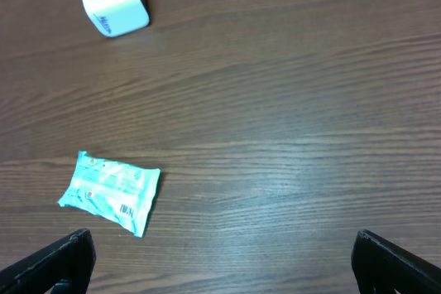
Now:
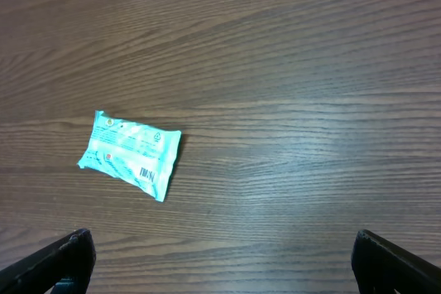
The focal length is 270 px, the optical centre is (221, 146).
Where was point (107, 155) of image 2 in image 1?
[89, 193]
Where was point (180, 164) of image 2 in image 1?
[159, 200]
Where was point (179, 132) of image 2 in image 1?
[158, 170]
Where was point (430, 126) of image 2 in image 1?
[374, 161]
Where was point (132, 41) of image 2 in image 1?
[116, 88]
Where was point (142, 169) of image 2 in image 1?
[122, 205]
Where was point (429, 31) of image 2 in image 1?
[366, 85]
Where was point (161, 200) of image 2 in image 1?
[140, 235]
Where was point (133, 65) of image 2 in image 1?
[116, 109]
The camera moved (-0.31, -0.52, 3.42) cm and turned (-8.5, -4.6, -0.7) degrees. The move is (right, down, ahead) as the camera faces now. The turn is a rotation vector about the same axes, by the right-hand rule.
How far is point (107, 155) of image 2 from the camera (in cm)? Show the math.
In image 1: (89, 193)
Lens distortion: small
Without the rotation = (89, 193) rotated by (8.5, 4.6, 0.7) degrees = (116, 150)
Parallax in x = 116 − 107 = 9 px, too small to triangulate
Depth by eye ≈ 33.6 cm
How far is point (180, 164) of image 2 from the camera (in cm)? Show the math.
In image 1: (159, 200)
Lens distortion: small
Without the rotation = (159, 200) rotated by (8.5, 4.6, 0.7) degrees = (182, 158)
Parallax in y = 158 − 164 = -6 px, too small to triangulate
Depth by eye ≈ 33.8 cm
